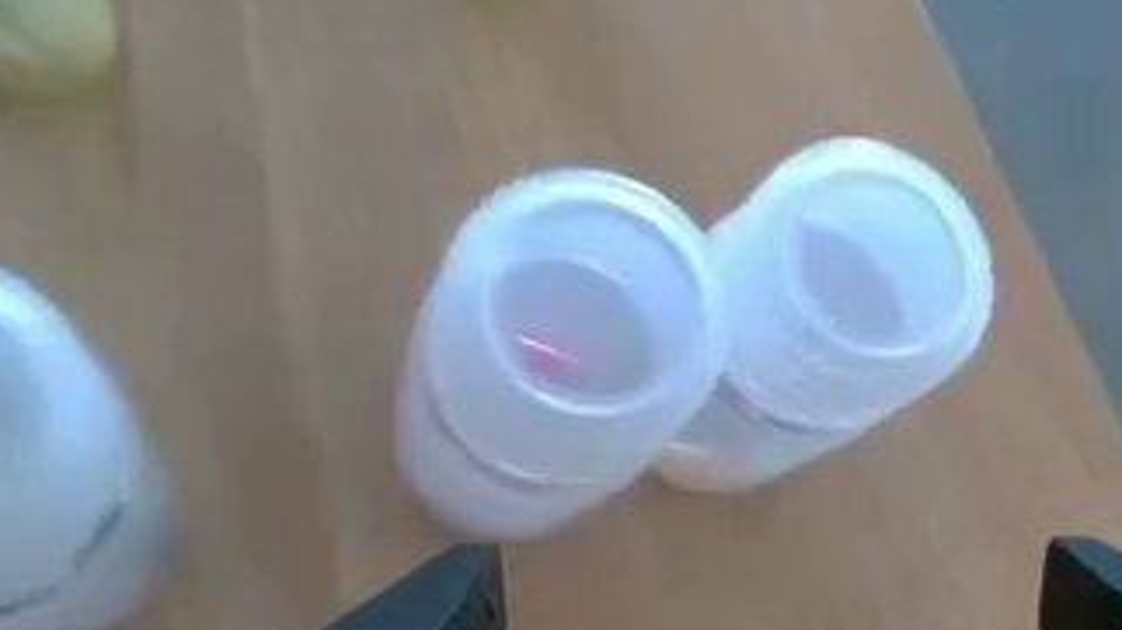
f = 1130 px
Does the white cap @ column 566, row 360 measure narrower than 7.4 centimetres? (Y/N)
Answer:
Y
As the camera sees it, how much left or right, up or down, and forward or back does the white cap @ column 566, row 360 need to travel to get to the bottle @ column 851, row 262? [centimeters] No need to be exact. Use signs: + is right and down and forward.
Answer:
+3, -1, +1
